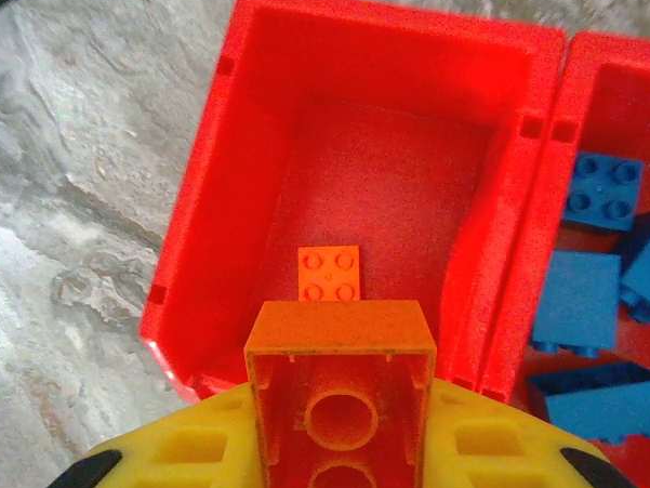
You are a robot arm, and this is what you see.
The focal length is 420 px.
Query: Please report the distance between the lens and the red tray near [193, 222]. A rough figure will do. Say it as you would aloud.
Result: Sixteen centimetres.
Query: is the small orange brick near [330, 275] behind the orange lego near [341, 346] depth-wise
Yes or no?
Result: Yes.
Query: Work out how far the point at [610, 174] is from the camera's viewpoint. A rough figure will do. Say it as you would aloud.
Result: Eighteen centimetres.
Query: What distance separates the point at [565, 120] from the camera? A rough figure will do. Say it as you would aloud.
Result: Thirteen centimetres.
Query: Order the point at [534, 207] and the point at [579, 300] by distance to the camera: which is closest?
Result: The point at [534, 207].
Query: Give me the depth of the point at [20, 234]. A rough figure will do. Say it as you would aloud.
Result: Twenty-seven centimetres.
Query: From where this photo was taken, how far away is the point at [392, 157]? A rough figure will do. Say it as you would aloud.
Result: Twenty-two centimetres.
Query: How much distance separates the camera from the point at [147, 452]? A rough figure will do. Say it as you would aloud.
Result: Six centimetres.
